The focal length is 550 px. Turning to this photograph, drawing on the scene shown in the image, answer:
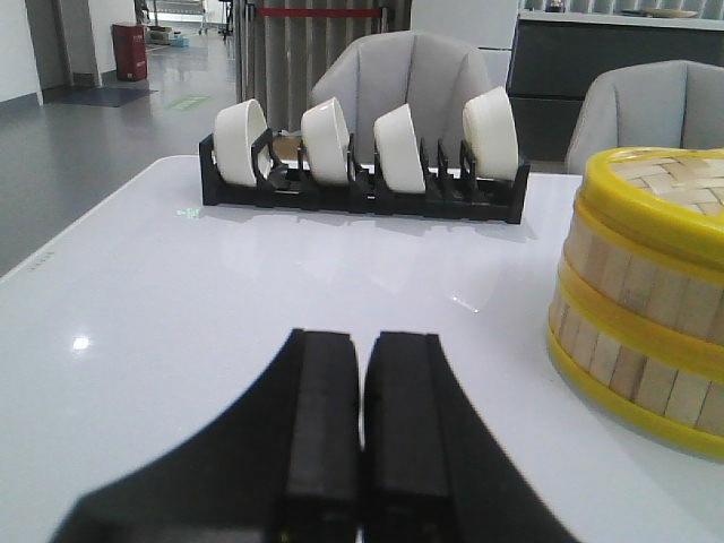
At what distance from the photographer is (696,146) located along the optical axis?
1.030m

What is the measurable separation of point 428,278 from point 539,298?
0.106m

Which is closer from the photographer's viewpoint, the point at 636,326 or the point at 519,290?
the point at 636,326

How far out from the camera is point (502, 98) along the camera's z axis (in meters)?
0.672

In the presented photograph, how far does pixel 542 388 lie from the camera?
15.91 inches

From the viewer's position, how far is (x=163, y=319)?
46.3 cm

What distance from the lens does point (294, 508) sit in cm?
7.2

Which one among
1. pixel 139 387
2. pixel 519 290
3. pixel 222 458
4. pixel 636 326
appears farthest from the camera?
pixel 519 290

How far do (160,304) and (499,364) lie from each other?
289mm

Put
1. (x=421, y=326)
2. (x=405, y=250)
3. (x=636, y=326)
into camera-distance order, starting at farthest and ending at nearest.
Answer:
(x=405, y=250) > (x=421, y=326) > (x=636, y=326)

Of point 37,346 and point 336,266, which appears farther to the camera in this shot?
point 336,266

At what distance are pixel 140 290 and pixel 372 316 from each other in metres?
0.212

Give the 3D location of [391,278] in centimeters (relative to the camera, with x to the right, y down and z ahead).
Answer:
(2.9, 3.2, 54.8)

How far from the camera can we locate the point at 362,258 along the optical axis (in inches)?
23.10

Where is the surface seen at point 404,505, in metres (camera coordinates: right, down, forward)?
(0.005, 0.034, 0.073)

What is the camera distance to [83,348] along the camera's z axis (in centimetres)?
42.1

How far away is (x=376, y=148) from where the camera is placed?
69.4cm

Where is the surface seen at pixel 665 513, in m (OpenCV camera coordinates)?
(0.168, 0.148, 0.311)

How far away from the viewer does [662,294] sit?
0.337 meters

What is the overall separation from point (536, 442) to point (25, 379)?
0.347 m

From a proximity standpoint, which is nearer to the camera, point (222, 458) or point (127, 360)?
point (222, 458)

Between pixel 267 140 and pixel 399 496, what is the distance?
2.362ft

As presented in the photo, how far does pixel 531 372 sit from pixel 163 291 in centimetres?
32.4
